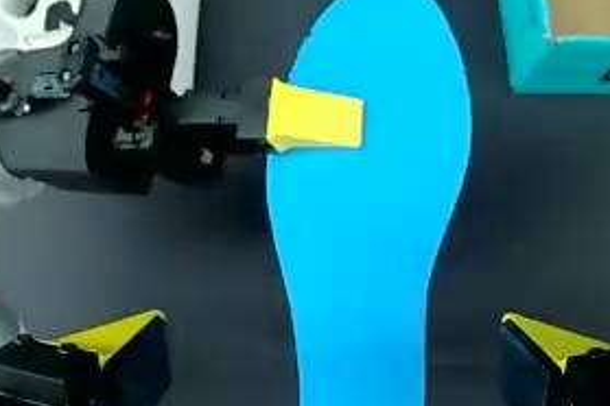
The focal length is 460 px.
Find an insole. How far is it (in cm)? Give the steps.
Position in the image: (359, 217)
Opposite edges: (272, 221), (438, 250)
Apparent size = √((438 - 272)² + (250 - 221)²) = 169 px
Real size ≈ 7.1 cm
Distance from the camera = focal length × real size / apparent size = 460 × 7.1 / 169 = 19.3 cm
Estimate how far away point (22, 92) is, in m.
0.19
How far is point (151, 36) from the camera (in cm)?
22.7
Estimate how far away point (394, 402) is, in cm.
18.7
